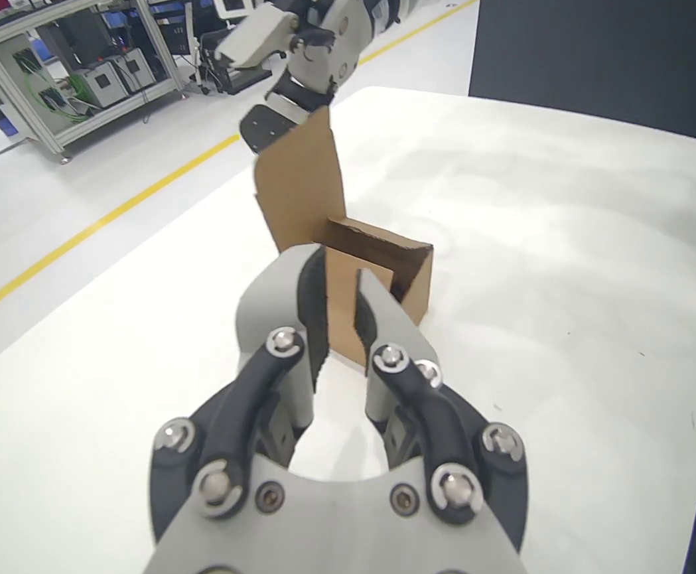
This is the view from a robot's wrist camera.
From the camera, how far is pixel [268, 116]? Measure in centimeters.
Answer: 26.2
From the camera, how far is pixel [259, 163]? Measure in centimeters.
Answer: 16.1
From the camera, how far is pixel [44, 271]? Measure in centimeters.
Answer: 146.5
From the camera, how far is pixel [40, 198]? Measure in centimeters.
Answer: 193.5
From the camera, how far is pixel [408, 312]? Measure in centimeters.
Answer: 24.7
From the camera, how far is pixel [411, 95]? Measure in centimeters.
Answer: 60.0
